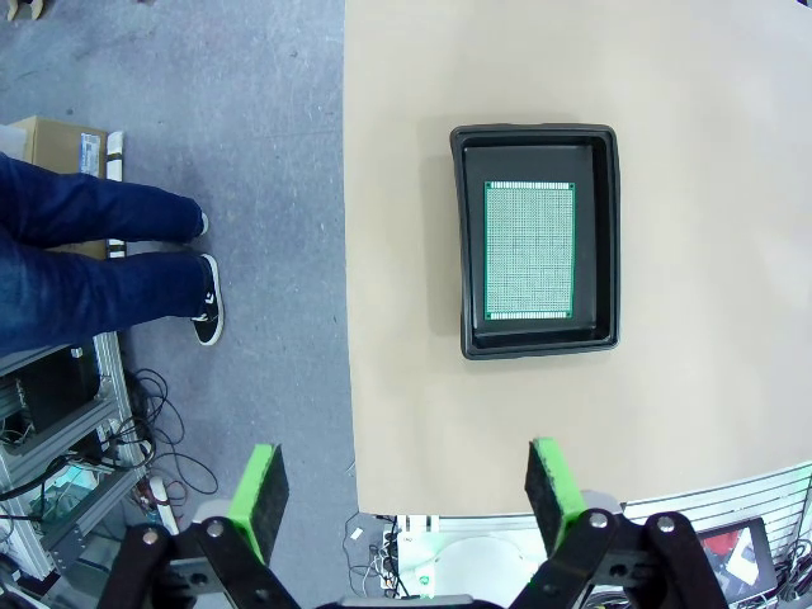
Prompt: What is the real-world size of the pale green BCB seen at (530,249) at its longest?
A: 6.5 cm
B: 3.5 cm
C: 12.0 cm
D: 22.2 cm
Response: C

